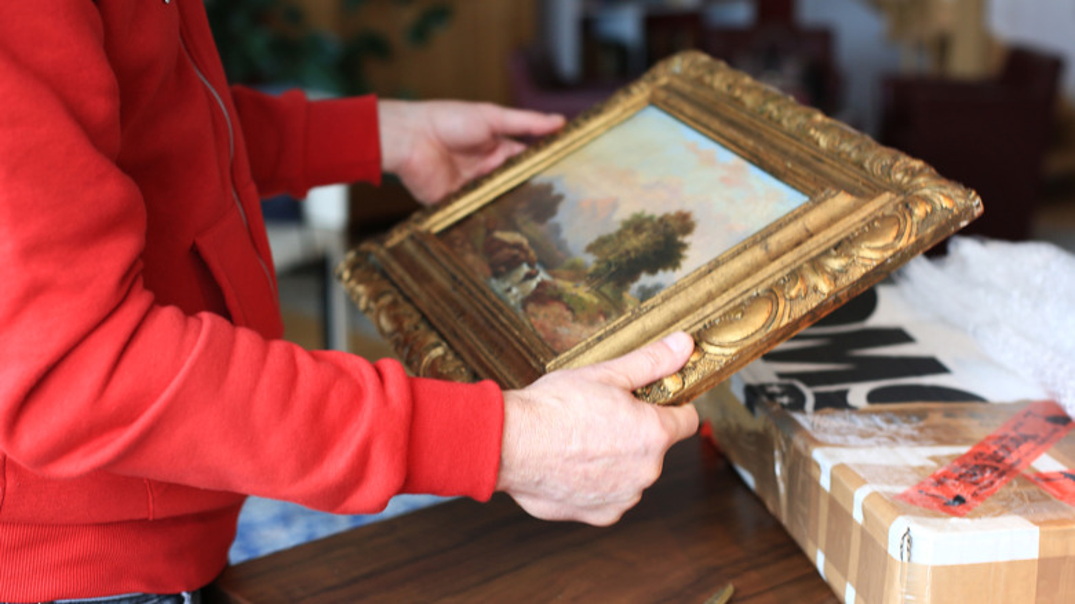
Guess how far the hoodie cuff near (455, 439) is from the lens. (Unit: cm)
Maybe 97.8 centimeters.
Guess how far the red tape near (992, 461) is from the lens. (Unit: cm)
Maybe 109.8 centimeters.
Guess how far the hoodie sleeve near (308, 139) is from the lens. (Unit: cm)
Maybe 140.4 centimeters.
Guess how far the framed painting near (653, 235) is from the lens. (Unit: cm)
Maybe 116.4 centimeters.
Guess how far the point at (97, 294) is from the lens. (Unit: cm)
Maybe 89.3 centimeters.
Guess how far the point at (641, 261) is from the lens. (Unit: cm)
Maybe 114.1 centimeters.
